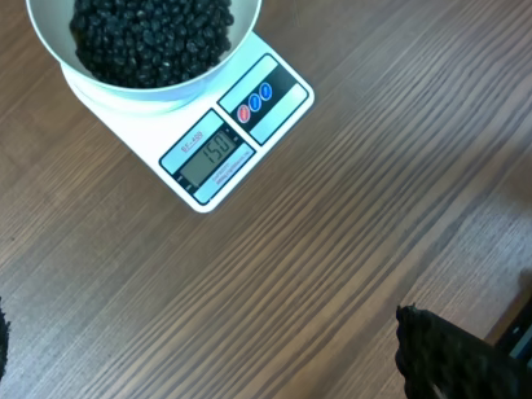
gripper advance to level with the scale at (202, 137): 269 millimeters
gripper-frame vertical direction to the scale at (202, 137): down
